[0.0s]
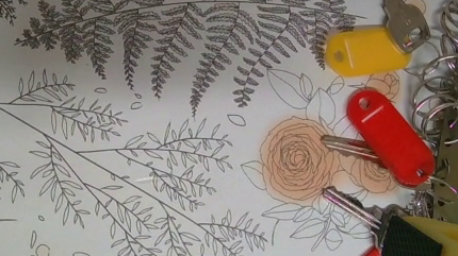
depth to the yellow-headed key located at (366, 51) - 20 cm
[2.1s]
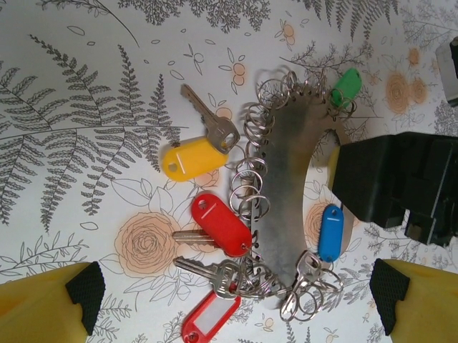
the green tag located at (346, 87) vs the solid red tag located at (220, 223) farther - The green tag
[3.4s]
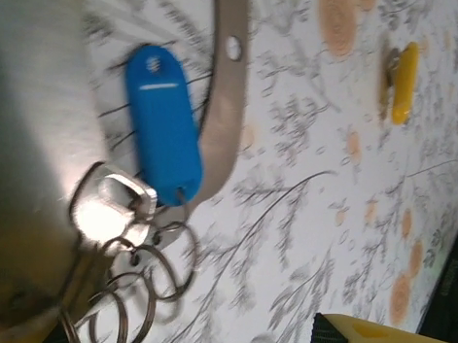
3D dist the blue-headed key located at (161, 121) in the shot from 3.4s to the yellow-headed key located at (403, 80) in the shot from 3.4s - 18 cm
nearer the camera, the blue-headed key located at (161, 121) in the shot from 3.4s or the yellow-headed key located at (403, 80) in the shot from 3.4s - The blue-headed key
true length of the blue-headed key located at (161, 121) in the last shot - 5 cm
